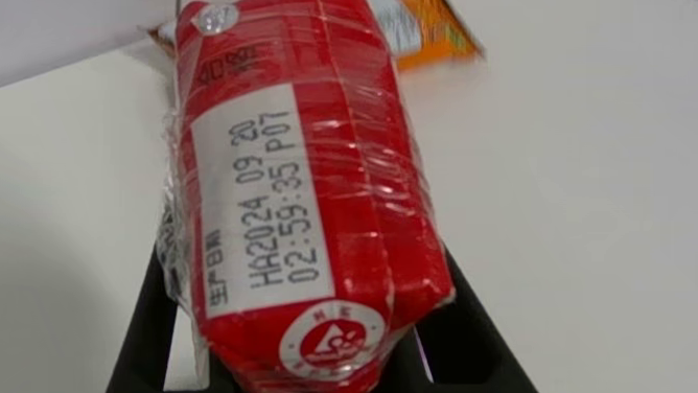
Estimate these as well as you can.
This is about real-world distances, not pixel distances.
distance between the spot at pixel (x=665, y=313) and the spot at pixel (x=646, y=39) - 11.3 in
the spot at pixel (x=640, y=158) camera depth - 19.4 in
camera-to-spot at pixel (x=469, y=63) distance - 20.8 in
